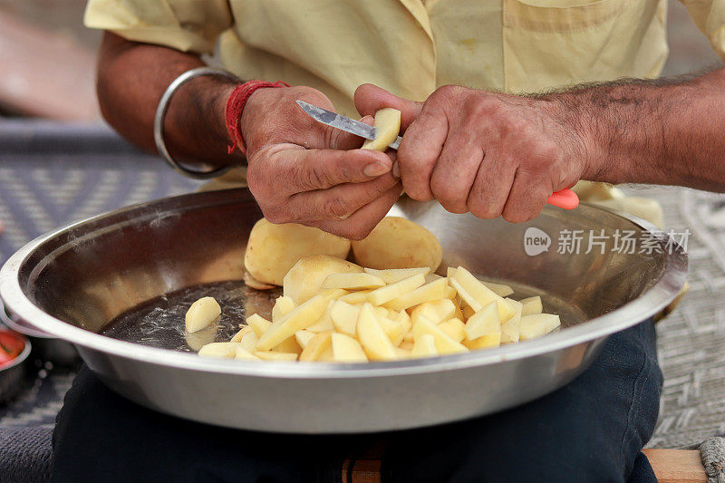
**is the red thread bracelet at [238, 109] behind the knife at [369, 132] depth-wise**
yep

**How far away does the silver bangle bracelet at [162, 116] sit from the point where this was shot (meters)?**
around 0.773 m

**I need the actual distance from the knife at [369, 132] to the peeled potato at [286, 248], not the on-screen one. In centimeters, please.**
around 12.6 cm

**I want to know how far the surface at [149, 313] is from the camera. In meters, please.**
around 0.667 m

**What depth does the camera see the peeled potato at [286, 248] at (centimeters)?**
around 68.0 cm

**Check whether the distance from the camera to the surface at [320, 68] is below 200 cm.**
yep

